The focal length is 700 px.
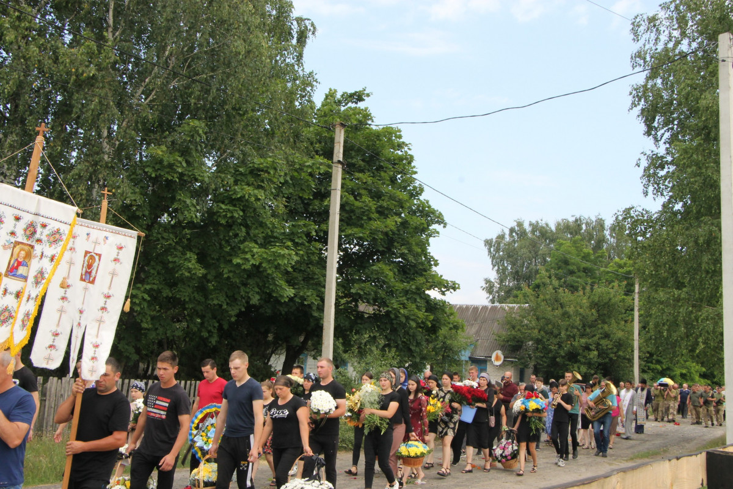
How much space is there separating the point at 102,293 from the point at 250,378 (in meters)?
1.95

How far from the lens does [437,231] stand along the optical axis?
31125 millimetres

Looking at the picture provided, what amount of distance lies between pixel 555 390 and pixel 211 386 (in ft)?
28.7

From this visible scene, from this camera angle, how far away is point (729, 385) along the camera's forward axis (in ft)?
41.9

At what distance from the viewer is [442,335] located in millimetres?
33438

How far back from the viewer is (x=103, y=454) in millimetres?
5828

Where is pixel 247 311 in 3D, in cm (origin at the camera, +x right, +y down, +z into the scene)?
(-452, 254, 2653)

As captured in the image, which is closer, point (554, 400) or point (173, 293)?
point (554, 400)

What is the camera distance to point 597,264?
6338cm

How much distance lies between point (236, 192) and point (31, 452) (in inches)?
428

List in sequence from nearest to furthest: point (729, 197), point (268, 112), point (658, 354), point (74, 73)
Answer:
1. point (729, 197)
2. point (74, 73)
3. point (268, 112)
4. point (658, 354)

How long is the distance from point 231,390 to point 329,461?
177cm

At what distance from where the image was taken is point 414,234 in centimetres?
2972

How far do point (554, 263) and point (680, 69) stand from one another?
3811 cm

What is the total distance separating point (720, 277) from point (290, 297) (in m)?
14.1

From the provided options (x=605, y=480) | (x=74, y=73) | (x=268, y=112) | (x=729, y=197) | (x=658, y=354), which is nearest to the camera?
(x=605, y=480)

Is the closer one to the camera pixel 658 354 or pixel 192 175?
pixel 192 175

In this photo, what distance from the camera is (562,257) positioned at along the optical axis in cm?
6206

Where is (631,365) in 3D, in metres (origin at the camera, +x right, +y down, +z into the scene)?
(15.59, 7.12, 41.00)

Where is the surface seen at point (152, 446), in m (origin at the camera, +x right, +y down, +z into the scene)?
(-2.14, 2.01, 6.96)

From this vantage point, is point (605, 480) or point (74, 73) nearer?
point (605, 480)

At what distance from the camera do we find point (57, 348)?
633 centimetres

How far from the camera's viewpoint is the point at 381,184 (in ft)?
95.2
